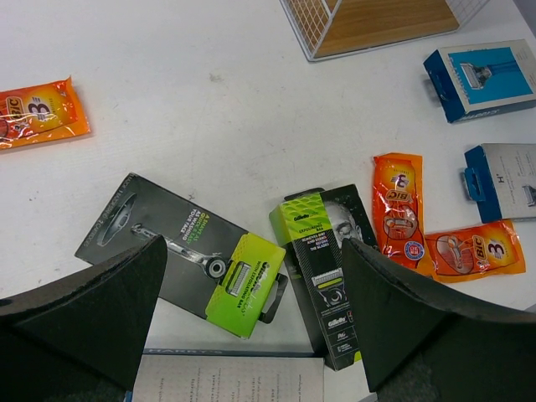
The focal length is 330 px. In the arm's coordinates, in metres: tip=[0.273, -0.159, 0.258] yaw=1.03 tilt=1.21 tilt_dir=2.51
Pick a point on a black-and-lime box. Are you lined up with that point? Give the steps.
Black-and-lime box: at (222, 268)
Spot straight below the gripper: (220, 279)
Error right in the image ≈ 0.001 m
Error up in the image ≈ 0.010 m
Image right, in the arm's axes = (cos(yaw), sin(yaw)) = (cos(1.03), sin(1.03)) = (0.515, 0.857)
Image up, in the arm's axes = (-sin(yaw), cos(yaw)) = (-0.857, 0.515)
Move = error right × image right + error up × image up = 0.001 × (0.515, 0.857) + 0.010 × (-0.857, 0.515) = (-0.008, 0.006) m
New position = tip + move = (0.273, -0.159) + (-0.008, 0.006) = (0.265, -0.153) m
Length of the move = √((-0.008)² + 0.006²) = 0.010 m
Lined up (within 0.02 m)? 0.010 < 0.02, so yes
